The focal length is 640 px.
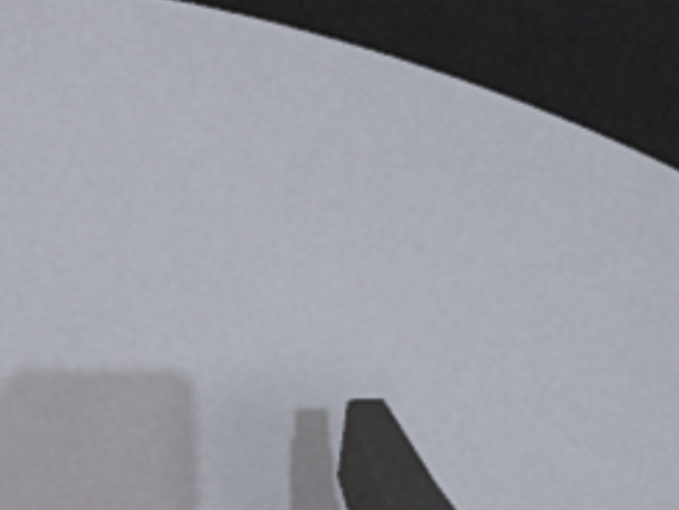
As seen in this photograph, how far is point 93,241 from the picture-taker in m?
0.14

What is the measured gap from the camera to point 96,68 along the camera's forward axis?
0.16 meters

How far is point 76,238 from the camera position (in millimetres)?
142

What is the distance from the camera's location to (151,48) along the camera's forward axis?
167 mm

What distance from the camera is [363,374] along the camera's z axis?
13.8 centimetres

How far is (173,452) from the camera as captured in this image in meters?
0.13

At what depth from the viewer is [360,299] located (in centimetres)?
14.5

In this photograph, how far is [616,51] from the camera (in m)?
0.53
